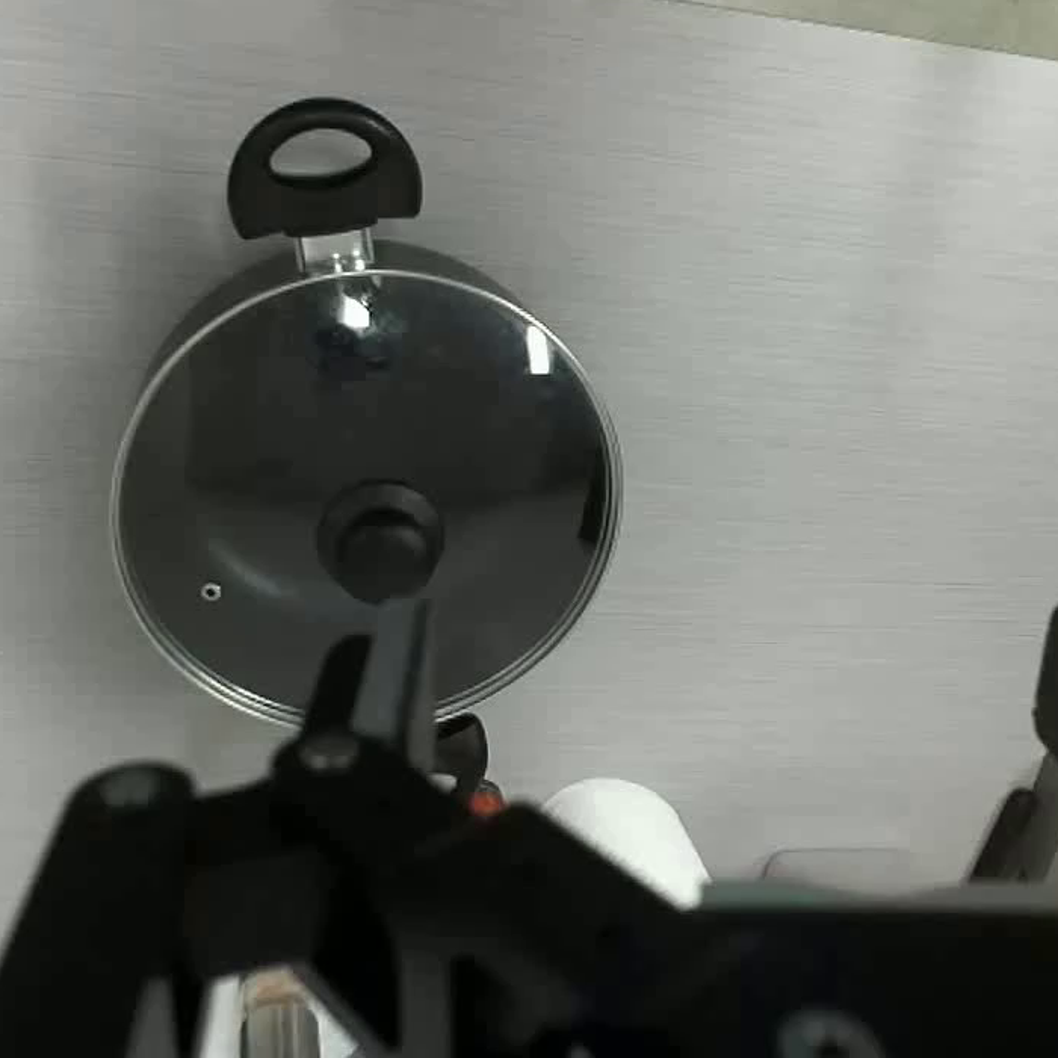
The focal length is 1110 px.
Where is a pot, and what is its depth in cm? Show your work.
Location: (372, 440)
Edge pixels: (276, 719), (459, 262)
Apparent size = √((459 − 276)² + (719 − 262)²) = 492 px
Actual size ≈ 25.4 cm
Depth = focal length × actual size ÷ apparent size = 1110 × 25.4 ÷ 492 = 57.3 cm
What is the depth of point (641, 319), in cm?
64.4
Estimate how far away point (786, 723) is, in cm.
80.2
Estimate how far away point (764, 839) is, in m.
0.85
